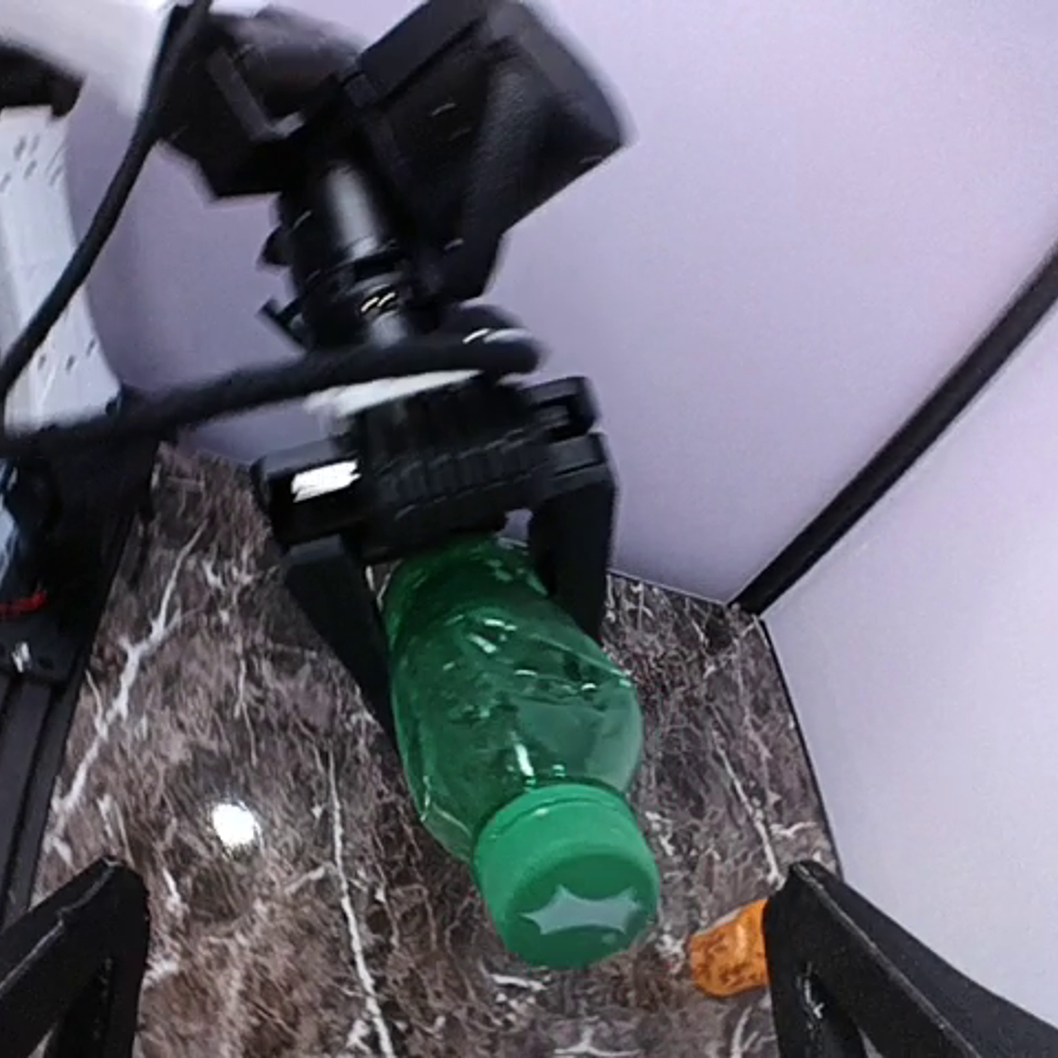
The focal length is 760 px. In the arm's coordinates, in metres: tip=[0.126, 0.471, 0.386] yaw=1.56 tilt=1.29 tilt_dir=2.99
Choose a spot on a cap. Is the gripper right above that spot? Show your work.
Cap: at (563, 860)
Where the gripper would land: below the picture
Gap right in the picture ≈ 0.019 m
Gap up in the picture ≈ 0.012 m
Picture right, in the arm's axes = (cos(yaw), sin(yaw)) = (cos(1.56), sin(1.56)) = (0.011, 1.000)
Picture up, in the arm's axes = (-sin(yaw), cos(yaw)) = (-1.000, 0.011)
Move = gap right × picture right + gap up × picture up = 0.019 × (0.011, 1.000) + 0.012 × (-1.000, 0.011) = (-0.012, 0.019) m
New position = tip + move = (0.126, 0.471) + (-0.012, 0.019) = (0.114, 0.490) m
Length of the move = √((-0.012)² + 0.019²) = 0.022 m
Lined up (within 0.02 m)? 0.022 ≥ 0.02, so no
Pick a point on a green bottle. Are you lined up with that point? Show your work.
Green bottle: at (514, 715)
Where the gripper would land: below the picture
Gap right in the picture ≈ 0.022 m
Gap up in the picture ≈ 0.050 m
Picture right, in the arm's axes = (cos(yaw), sin(yaw)) = (cos(1.56), sin(1.56)) = (0.011, 1.000)
Picture up, in the arm's axes = (-sin(yaw), cos(yaw)) = (-1.000, 0.011)
Move = gap right × picture right + gap up × picture up = 0.022 × (0.011, 1.000) + 0.050 × (-1.000, 0.011) = (-0.050, 0.023) m
New position = tip + move = (0.126, 0.471) + (-0.050, 0.023) = (0.076, 0.494) m
Length of the move = √((-0.050)² + 0.023²) = 0.055 m
Lined up (within 0.02 m)? 0.055 ≥ 0.02, so no
